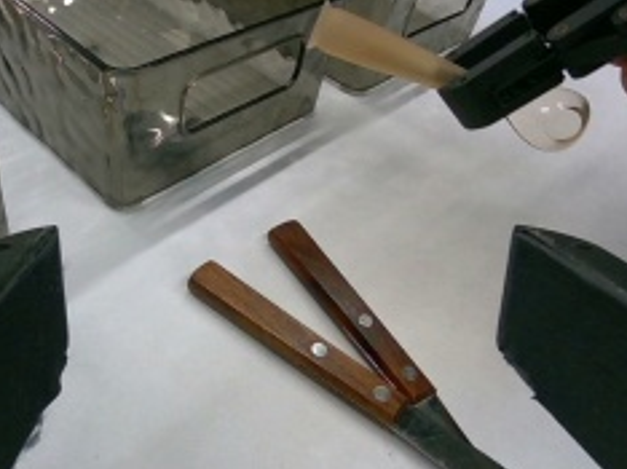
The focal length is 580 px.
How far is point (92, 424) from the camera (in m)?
0.203
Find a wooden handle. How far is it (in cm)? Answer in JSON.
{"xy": [215, 288], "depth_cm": 24.0}
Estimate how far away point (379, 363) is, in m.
0.225
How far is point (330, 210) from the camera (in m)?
0.296
